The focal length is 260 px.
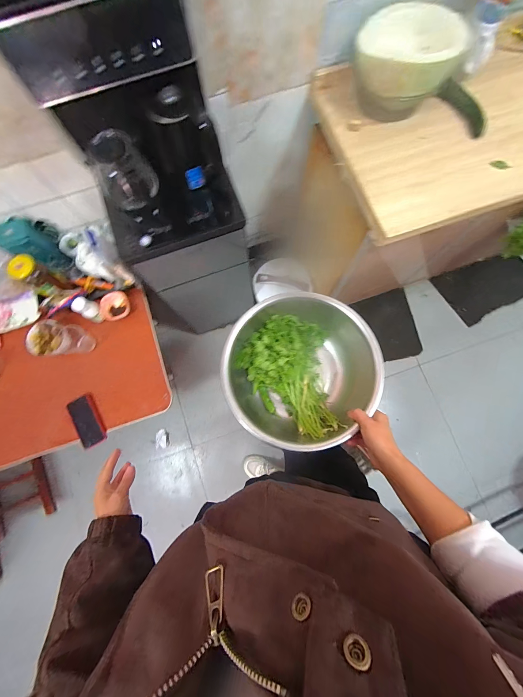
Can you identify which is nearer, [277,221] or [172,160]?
[172,160]

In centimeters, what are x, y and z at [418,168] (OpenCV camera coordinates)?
(40.7, -46.8, 67.6)

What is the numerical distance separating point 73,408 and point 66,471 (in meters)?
0.63

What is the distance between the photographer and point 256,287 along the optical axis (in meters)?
1.14

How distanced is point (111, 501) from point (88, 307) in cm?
61.1

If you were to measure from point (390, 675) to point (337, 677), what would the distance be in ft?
0.07

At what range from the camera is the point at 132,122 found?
0.55 metres

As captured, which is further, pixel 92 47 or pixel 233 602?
pixel 92 47

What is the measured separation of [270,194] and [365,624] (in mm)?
1168

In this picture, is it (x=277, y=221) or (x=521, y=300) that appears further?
(x=521, y=300)

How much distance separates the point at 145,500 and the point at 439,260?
1.76 m

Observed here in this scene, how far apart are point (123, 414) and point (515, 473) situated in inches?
67.24

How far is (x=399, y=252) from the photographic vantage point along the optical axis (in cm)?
125.2

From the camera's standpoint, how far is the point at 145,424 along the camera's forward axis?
1221 millimetres

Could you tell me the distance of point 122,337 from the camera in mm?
888

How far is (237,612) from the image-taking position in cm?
15.0

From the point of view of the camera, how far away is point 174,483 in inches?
47.16

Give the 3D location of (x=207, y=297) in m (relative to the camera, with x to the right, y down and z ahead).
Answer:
(-0.247, -0.233, 1.186)

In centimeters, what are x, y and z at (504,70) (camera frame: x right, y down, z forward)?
(66.7, -76.5, 71.4)

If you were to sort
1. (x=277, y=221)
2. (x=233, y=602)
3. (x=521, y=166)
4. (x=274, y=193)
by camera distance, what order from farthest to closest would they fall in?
(x=277, y=221), (x=274, y=193), (x=521, y=166), (x=233, y=602)

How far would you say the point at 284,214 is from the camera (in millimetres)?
1124

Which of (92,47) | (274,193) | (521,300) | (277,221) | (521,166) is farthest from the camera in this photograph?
(521,300)

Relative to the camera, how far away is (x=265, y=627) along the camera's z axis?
13.5cm
